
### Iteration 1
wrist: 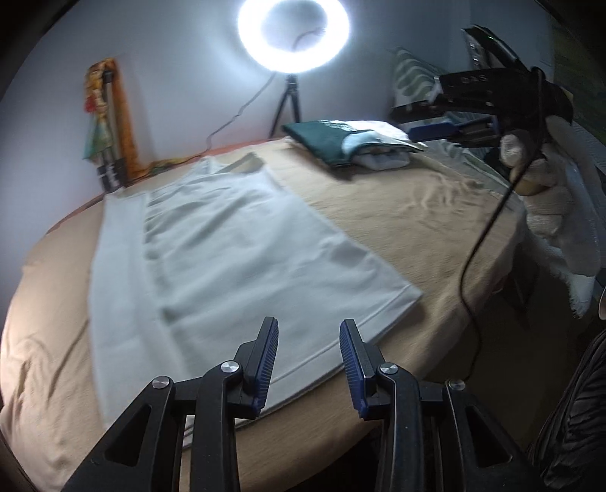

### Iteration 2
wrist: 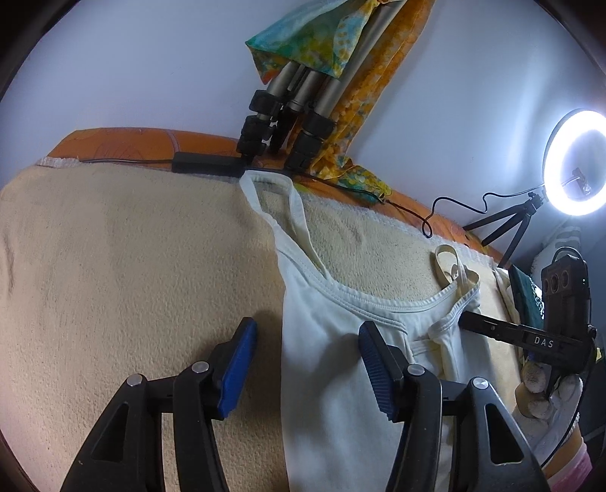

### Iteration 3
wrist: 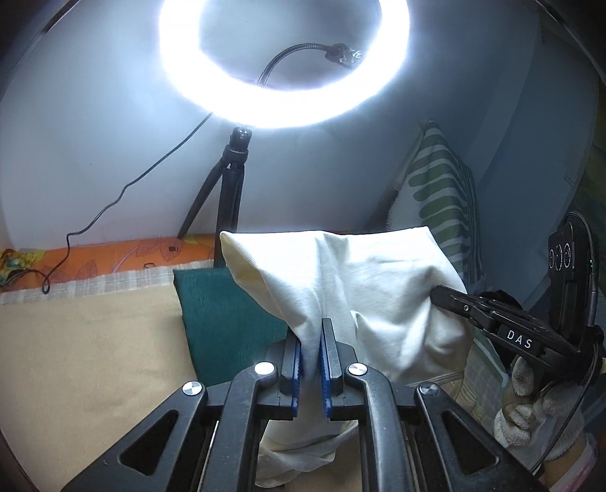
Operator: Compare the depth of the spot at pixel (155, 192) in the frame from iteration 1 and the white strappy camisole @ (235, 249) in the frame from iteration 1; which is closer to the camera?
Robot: The white strappy camisole @ (235, 249) in the frame from iteration 1, it seems.
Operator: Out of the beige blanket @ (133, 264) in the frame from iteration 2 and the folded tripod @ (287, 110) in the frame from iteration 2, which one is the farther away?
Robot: The folded tripod is further.
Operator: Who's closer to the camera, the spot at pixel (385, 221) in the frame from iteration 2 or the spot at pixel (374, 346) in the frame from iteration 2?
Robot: Should be the spot at pixel (374, 346) in the frame from iteration 2.
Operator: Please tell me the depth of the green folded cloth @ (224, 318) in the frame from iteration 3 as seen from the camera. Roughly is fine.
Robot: 199 millimeters.
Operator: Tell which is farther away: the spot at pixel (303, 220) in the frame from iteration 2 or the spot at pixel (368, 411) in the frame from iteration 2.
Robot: I think the spot at pixel (303, 220) in the frame from iteration 2.
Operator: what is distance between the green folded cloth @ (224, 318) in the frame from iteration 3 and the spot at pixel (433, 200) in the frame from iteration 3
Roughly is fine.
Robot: I'd say 588 millimeters.
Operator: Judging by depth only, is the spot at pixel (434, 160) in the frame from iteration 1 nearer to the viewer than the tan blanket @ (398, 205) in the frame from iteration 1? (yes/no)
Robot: no
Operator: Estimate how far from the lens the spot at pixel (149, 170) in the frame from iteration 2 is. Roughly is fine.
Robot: I'd say 149 millimeters.
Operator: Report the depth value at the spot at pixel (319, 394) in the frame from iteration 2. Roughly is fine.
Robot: 107 millimeters from the camera.
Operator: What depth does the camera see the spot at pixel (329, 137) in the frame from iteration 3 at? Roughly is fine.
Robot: It's about 393 millimeters away.
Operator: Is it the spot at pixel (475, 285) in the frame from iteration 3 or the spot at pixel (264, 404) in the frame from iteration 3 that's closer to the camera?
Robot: The spot at pixel (264, 404) in the frame from iteration 3, by the look of it.
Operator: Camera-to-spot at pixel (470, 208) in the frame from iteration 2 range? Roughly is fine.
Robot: The camera is 377 millimeters from the spot at pixel (470, 208) in the frame from iteration 2.
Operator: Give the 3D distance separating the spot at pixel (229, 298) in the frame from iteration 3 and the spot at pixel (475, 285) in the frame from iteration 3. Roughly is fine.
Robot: The distance is about 999 millimeters.
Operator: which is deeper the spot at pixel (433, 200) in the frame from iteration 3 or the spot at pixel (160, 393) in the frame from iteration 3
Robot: The spot at pixel (433, 200) in the frame from iteration 3 is farther.
